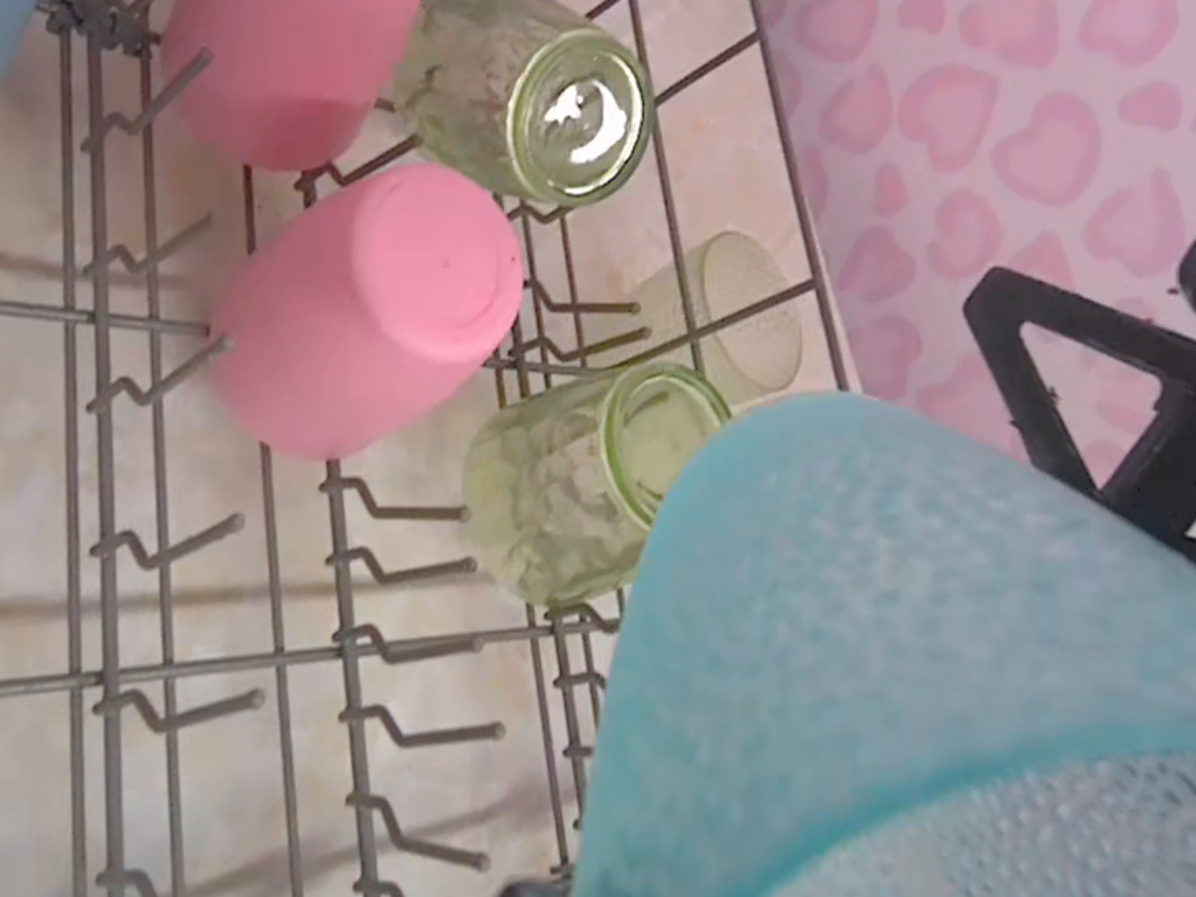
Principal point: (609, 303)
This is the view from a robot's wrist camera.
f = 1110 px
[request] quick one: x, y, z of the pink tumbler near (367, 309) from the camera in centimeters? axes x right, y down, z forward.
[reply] -5.8, -0.1, 31.5
